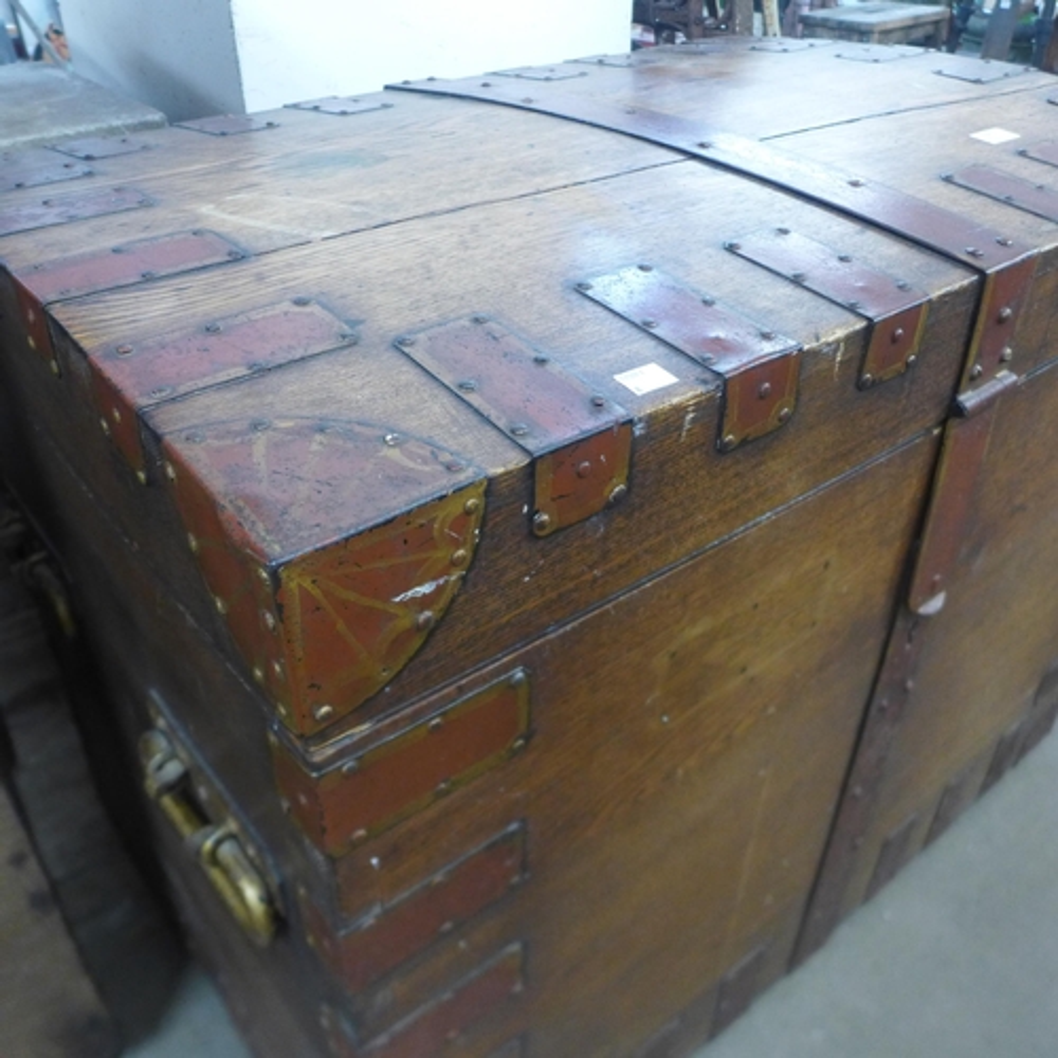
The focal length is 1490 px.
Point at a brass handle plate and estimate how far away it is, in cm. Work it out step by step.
Position in the image: (208, 836)
Edges: (142, 735), (271, 938)
Size in the image = sqrt((271 - 142)**2 + (938 - 735)**2) = 241 px
Actual size ~ 14.0 cm
Distance = focal length * actual size / size in the image = 1490 * 14.0 / 241 = 86.6 cm
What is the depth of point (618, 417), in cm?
71.4
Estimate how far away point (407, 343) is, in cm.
76.0
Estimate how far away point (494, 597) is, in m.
0.719
